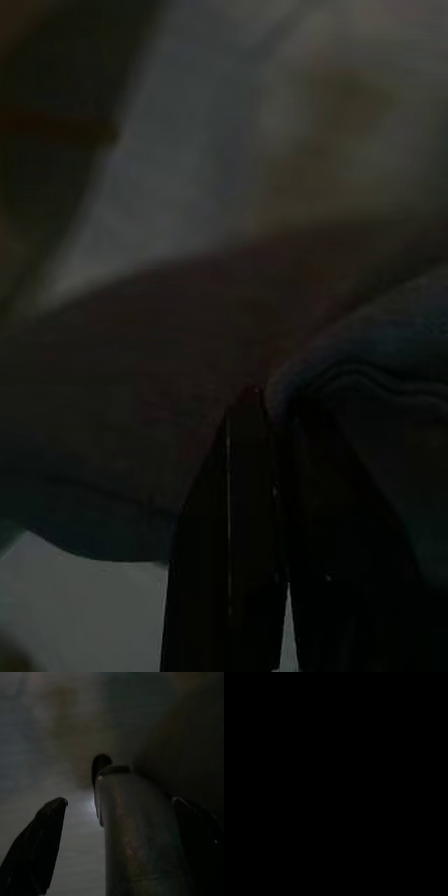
camera to point 185,803 distance pls
Answer:
roughly 4 in
camera to point 64,785 distance pls
Answer:
roughly 23 in
camera to point 132,819 distance pls
Answer:
roughly 5 in
camera to point 17,787 distance pls
Answer:
roughly 23 in
camera to point 129,875 distance pls
Answer:
roughly 4 in
camera to point 48,794 distance pls
Answer:
roughly 23 in
What's the distance to point 78,854 from the camera position?
Answer:
roughly 24 in
Distance between point 185,803 and point 78,854 please
Answer:
roughly 23 in
